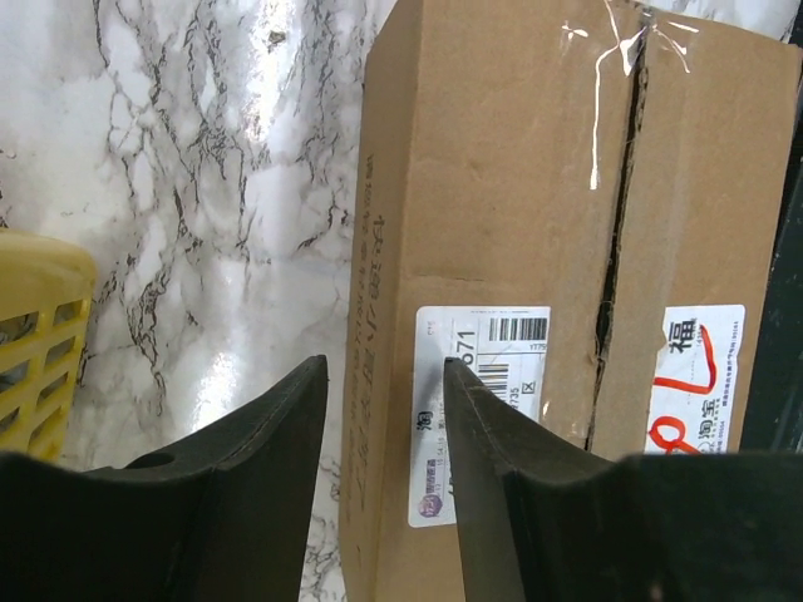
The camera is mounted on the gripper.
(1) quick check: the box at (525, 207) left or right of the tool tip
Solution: right
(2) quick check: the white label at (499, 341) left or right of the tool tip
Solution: right
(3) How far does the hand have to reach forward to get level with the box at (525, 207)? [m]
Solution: approx. 0.042 m
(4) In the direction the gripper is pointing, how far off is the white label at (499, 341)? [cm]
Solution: approx. 1.2 cm
